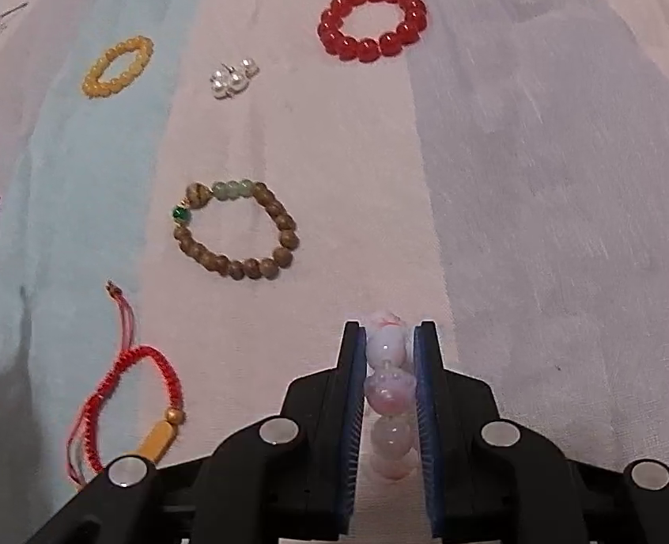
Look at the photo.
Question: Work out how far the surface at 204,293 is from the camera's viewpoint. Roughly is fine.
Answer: About 23 centimetres.

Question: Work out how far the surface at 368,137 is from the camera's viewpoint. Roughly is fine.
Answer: About 24 centimetres.

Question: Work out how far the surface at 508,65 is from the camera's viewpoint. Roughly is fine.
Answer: About 24 centimetres.

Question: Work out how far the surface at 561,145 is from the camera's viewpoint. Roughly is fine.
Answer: About 21 centimetres.

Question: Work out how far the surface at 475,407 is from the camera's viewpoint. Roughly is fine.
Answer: About 9 centimetres.

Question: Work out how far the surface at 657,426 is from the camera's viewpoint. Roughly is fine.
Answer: About 15 centimetres.

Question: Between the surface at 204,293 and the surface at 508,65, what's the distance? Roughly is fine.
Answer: About 20 centimetres.

